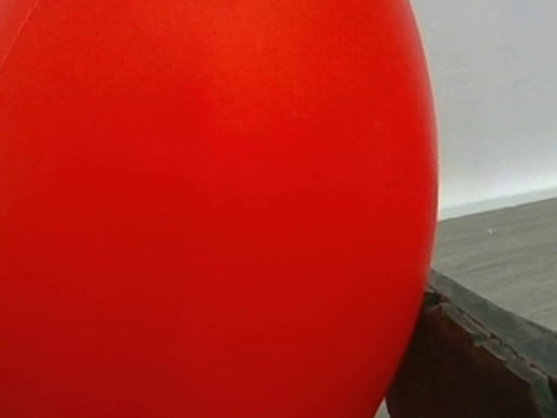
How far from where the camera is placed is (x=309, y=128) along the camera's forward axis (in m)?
0.084

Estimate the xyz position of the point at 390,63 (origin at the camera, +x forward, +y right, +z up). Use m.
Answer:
(0.091, 0.012, 0.017)

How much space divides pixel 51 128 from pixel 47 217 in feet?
0.033

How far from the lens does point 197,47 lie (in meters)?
0.077

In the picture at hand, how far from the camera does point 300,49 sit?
0.081 metres

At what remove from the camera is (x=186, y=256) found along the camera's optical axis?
0.086 m

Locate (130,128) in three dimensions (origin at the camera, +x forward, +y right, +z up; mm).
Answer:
(80, -16, 8)

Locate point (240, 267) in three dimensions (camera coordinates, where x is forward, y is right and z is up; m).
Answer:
(0.087, -0.005, -0.006)

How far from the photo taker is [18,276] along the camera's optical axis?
0.287 ft

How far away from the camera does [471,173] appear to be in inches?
22.42

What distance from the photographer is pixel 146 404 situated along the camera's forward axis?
9.3 cm

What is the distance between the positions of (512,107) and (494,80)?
0.031 metres

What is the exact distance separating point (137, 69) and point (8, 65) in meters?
0.015

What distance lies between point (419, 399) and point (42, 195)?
0.234 feet

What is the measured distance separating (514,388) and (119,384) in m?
0.046

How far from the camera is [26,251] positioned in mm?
86

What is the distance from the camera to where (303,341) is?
0.095 meters
